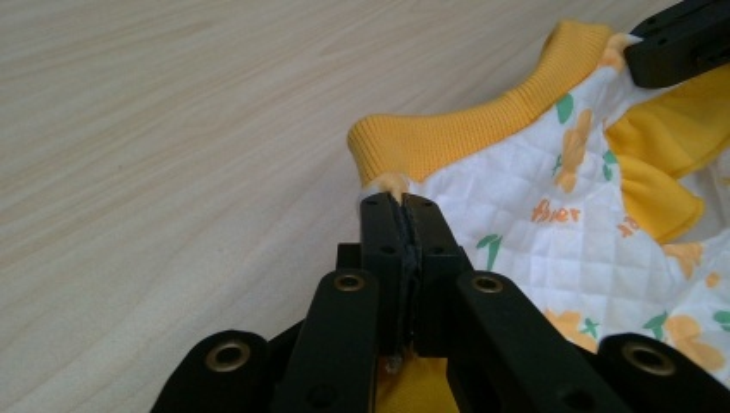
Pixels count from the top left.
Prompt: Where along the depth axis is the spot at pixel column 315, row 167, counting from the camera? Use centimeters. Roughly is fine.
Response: 18 centimeters

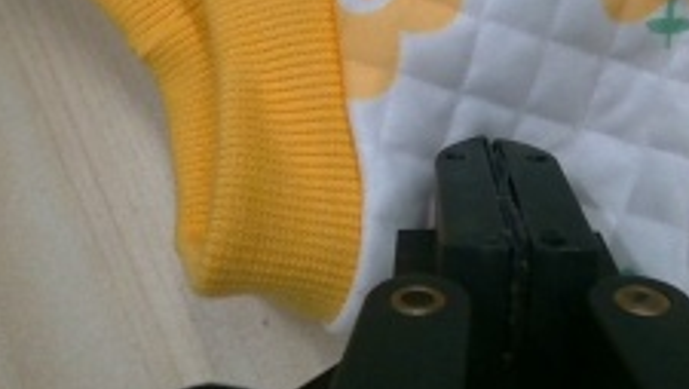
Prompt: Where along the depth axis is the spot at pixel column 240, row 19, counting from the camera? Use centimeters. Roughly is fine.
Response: 10 centimeters

